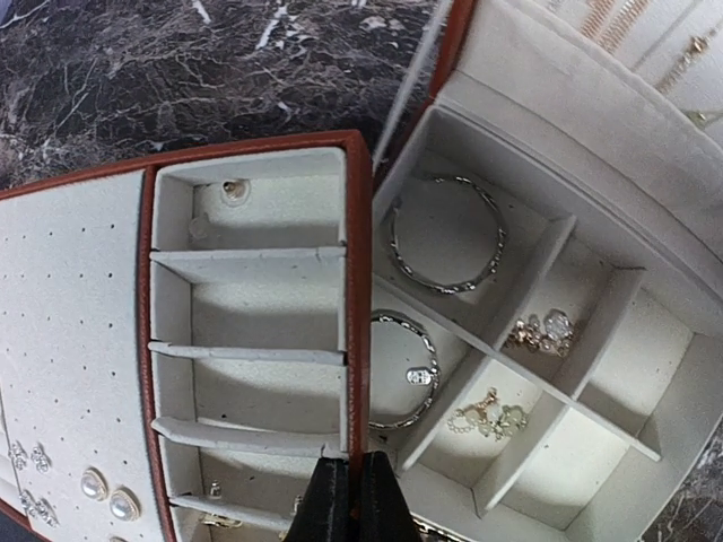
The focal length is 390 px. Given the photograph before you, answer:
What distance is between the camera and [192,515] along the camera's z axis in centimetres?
9.5

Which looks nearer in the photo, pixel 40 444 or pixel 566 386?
pixel 40 444

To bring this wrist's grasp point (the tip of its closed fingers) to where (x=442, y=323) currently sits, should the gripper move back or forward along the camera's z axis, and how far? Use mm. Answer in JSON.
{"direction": "forward", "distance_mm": 91}

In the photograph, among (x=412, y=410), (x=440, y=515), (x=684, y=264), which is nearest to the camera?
(x=684, y=264)

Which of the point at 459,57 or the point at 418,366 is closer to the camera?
the point at 459,57

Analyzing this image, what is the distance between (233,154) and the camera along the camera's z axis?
3.58 inches

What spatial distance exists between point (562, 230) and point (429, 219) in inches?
2.91

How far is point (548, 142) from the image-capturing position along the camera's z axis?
0.148 metres

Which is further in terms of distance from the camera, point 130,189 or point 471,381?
point 471,381

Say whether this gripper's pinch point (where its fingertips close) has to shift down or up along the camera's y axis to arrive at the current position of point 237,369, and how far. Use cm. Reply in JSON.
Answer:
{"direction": "up", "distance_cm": 2.5}

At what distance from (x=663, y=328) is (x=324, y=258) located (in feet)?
0.787

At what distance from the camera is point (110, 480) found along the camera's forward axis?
0.309 feet

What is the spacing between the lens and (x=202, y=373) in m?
0.103

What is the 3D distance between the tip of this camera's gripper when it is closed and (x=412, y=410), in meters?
0.129

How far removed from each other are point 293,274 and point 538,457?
0.209 meters

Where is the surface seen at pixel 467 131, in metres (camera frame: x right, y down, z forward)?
(0.052, -0.063, 0.161)

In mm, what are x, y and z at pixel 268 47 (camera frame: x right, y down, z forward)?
(-56, -151, 227)

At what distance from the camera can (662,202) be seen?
0.448 ft

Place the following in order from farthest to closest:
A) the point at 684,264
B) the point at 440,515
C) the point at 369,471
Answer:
the point at 440,515 > the point at 684,264 > the point at 369,471

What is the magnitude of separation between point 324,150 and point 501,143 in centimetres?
10.2

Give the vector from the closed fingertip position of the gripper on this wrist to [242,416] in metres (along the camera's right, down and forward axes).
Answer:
(-0.031, -0.012, 0.007)

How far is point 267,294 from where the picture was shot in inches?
3.98

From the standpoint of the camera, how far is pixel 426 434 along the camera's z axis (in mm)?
185

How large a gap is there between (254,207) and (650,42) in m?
0.140

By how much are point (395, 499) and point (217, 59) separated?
27.4 centimetres

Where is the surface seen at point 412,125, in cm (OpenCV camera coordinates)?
(2.8, -6.6, 16.5)

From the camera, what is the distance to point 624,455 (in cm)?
19.7
